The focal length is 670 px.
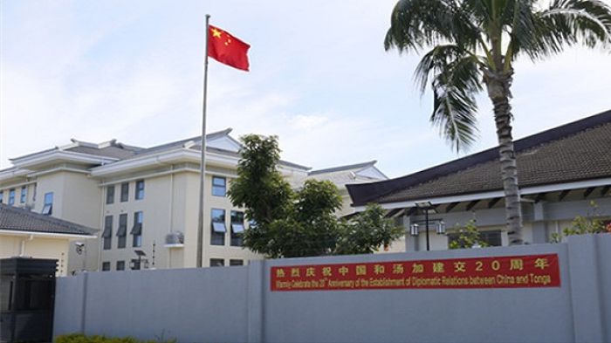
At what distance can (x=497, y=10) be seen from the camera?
1256 centimetres

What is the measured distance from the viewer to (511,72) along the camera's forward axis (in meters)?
13.5

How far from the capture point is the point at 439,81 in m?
14.4

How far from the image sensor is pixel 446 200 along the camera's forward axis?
1794cm

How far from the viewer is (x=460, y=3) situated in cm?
1384

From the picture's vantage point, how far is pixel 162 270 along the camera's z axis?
1435cm

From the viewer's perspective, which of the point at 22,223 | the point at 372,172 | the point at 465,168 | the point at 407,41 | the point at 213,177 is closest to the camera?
the point at 407,41

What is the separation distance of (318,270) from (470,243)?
4.54 meters

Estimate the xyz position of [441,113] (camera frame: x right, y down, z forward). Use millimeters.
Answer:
(2940, -1267, 14602)

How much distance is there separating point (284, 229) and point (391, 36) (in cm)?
805

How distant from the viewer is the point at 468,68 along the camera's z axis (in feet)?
46.4

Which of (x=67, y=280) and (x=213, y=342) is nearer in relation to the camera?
(x=213, y=342)

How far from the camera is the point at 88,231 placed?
27.2m

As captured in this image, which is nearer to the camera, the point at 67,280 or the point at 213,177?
the point at 67,280

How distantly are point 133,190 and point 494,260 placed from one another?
107ft

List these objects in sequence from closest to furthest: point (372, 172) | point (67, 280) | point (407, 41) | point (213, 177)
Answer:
1. point (407, 41)
2. point (67, 280)
3. point (213, 177)
4. point (372, 172)

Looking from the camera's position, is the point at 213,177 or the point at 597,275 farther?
the point at 213,177

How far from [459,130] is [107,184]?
30.7m

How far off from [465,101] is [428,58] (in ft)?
4.06

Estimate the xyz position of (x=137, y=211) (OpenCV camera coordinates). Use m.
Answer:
(-9.67, 2.31, 38.78)

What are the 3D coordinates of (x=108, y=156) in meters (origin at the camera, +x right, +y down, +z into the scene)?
(-12.53, -0.94, 42.91)

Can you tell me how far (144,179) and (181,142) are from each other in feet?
14.0

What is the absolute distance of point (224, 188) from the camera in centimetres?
3850
